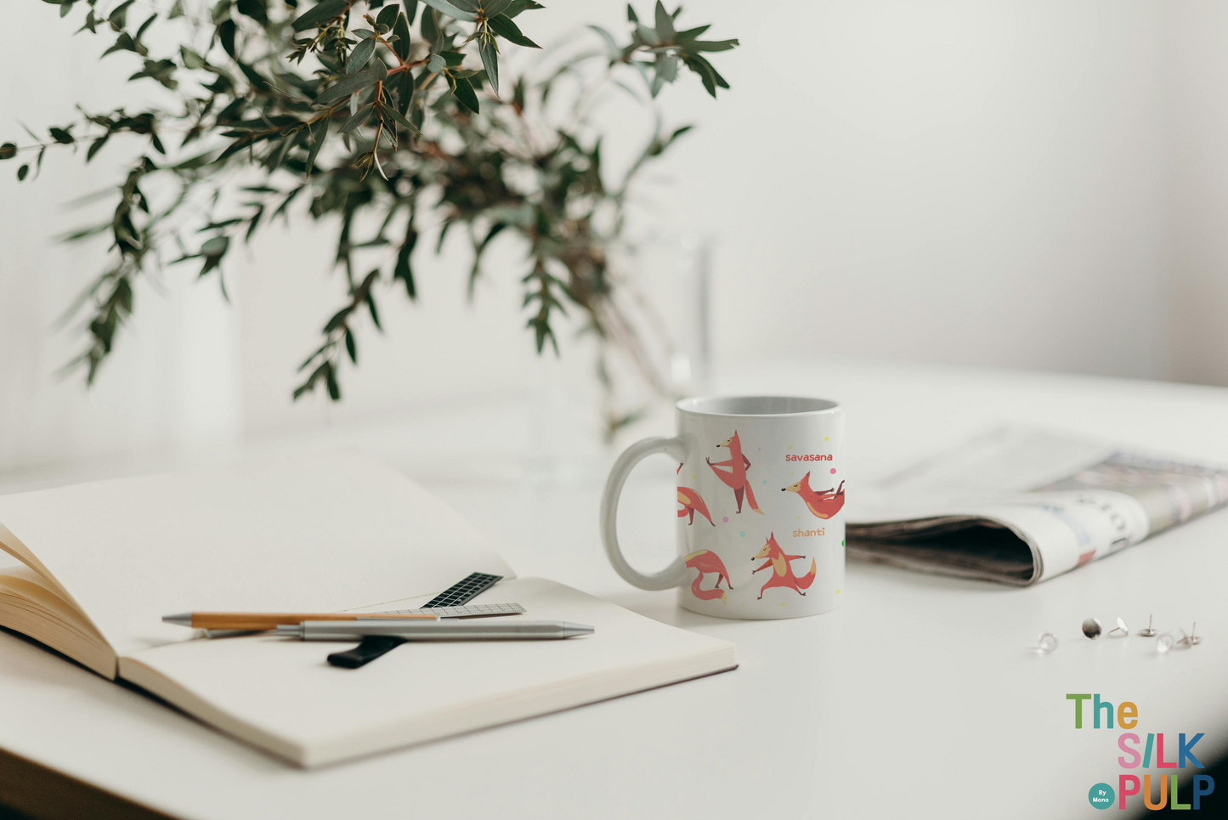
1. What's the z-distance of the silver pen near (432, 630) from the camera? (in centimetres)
69 centimetres
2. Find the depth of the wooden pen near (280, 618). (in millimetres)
688 millimetres
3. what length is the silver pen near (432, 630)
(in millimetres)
136 millimetres
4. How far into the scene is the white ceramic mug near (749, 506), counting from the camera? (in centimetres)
74 centimetres
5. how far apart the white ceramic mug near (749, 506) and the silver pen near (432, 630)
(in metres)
0.16 metres
